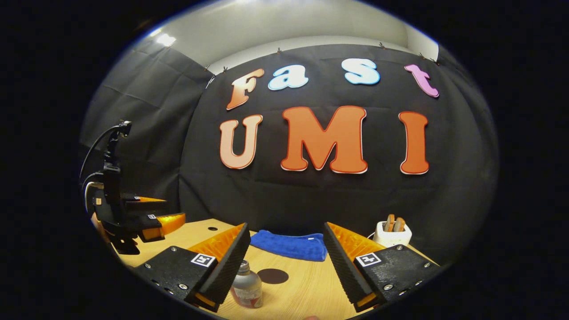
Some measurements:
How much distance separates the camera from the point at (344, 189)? 0.487m or so.
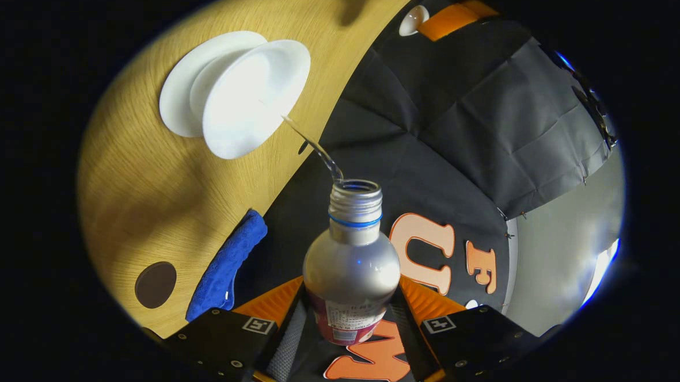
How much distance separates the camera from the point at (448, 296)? 0.459m or so.
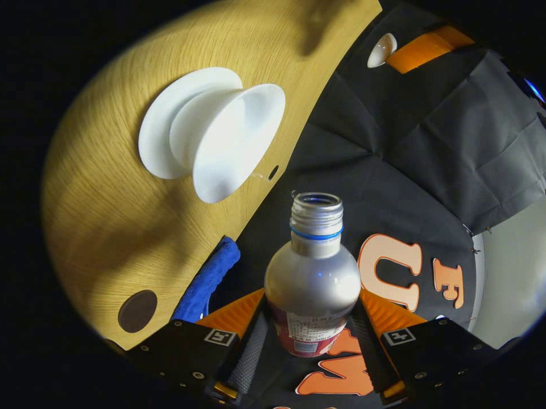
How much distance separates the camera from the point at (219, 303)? 0.405m or so.
